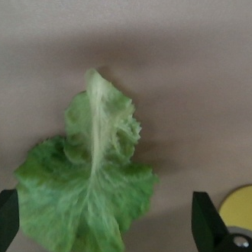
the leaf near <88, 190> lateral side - Left.
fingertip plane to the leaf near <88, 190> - 7.6 centimeters.
